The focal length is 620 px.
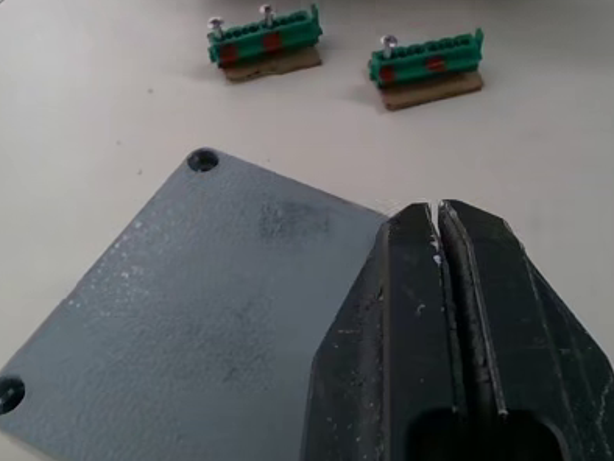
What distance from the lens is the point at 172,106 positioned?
251 mm

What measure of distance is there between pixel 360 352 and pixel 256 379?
0.064 m

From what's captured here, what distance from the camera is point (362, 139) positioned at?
0.235 m

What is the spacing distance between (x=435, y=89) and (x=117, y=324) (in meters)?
0.164

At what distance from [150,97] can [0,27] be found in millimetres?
93

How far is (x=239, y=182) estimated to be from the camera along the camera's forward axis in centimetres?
15.5

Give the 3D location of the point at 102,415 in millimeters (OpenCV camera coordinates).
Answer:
(-38, 34, 123)

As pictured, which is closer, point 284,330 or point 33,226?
point 284,330

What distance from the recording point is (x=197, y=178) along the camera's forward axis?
155 mm

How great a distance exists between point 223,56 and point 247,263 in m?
0.134

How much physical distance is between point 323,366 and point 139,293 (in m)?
0.079

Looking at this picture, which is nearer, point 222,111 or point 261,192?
point 261,192

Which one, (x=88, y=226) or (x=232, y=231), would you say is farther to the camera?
(x=88, y=226)

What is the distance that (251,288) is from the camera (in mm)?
138

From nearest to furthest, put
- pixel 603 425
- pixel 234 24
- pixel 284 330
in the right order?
pixel 603 425 → pixel 284 330 → pixel 234 24

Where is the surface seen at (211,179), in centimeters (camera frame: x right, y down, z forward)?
(-2.3, -1.3, 15.5)

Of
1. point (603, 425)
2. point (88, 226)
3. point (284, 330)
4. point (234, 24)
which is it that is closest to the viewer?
point (603, 425)

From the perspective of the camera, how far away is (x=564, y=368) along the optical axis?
0.203ft

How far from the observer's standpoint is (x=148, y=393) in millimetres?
125

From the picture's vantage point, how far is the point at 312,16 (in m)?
0.251

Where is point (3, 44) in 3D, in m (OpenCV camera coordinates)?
(-0.136, -0.084, 0.282)

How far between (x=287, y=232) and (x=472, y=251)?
0.075 m

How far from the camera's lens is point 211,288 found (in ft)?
0.453
